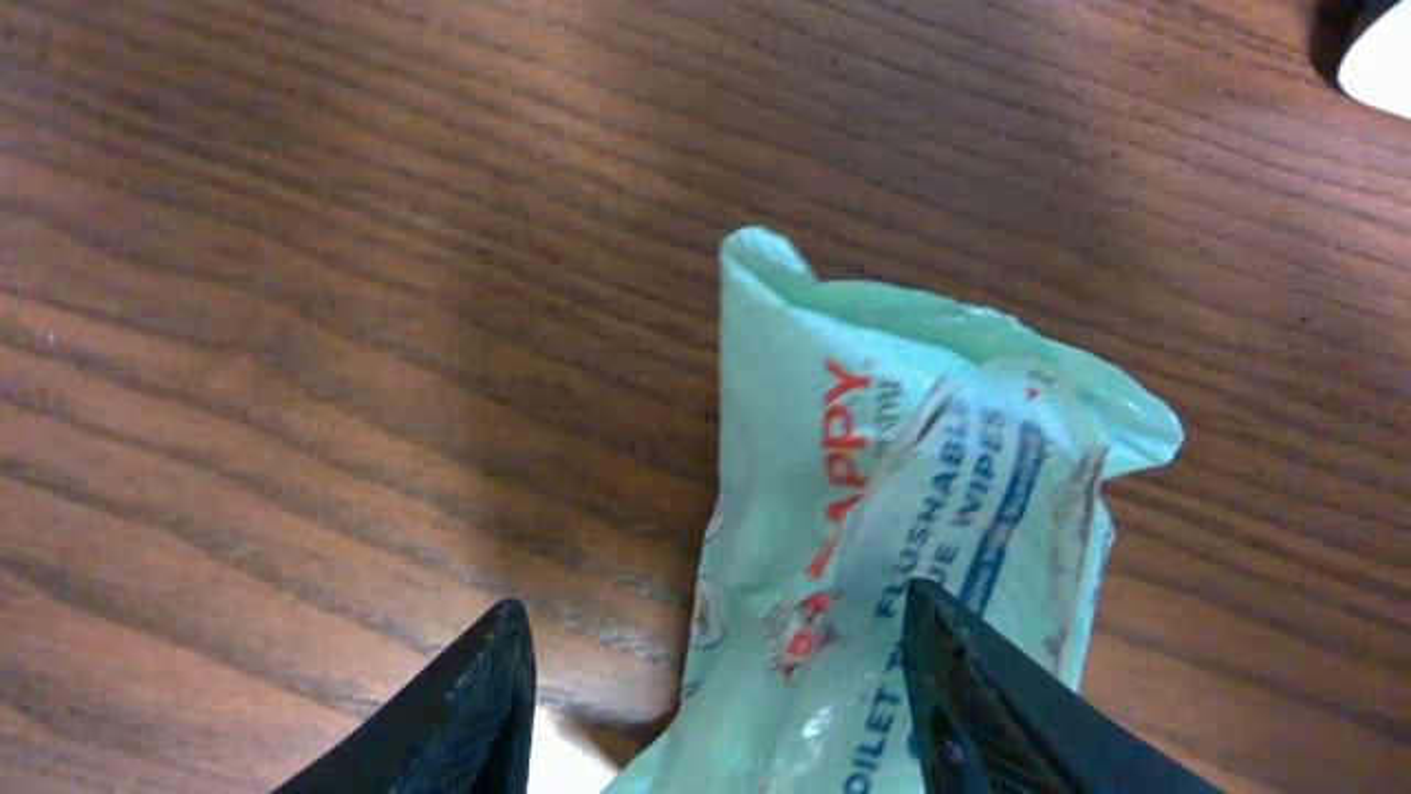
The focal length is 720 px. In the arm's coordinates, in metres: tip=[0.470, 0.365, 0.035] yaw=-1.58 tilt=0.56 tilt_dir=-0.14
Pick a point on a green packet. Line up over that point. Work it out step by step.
Green packet: at (929, 431)
Spot straight below the gripper: (683, 609)
Offset right in the image ≈ 0.031 m
Offset up in the image ≈ 0.030 m
Image right, in the arm's axes = (cos(yaw), sin(yaw)) = (cos(-1.58), sin(-1.58)) = (-0.009, -1.000)
Image up, in the arm's axes = (-sin(yaw), cos(yaw)) = (1.000, -0.009)
Move = offset right * image right + offset up * image up = 0.031 * (-0.009, -1.000) + 0.030 * (1.000, -0.009) = (0.030, -0.031) m
Goal = tip + move = (0.470, 0.365) + (0.030, -0.031) = (0.500, 0.334) m
Length of the move = sqrt(0.030^2 + (-0.031)^2) = 0.043 m
Lined up before moving (within 0.02 m)? 0.043 >= 0.02, so no
